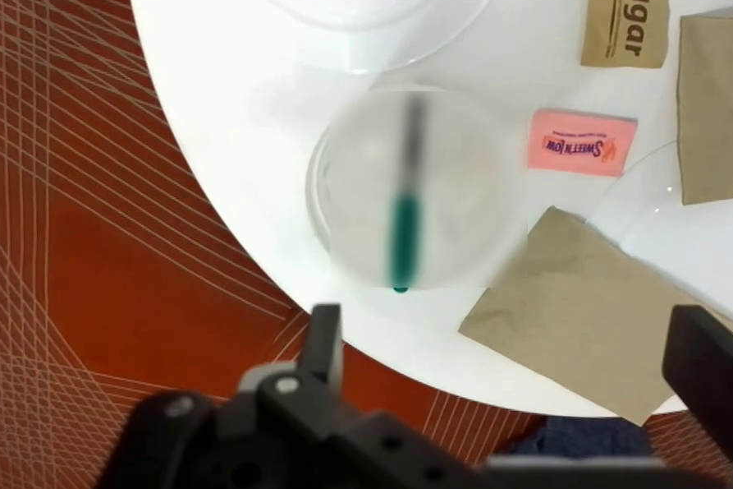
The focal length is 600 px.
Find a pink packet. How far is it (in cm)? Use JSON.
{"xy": [579, 140], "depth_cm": 36.4}
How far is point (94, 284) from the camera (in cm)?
68.5
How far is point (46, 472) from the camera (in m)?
0.790
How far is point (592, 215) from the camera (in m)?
0.385
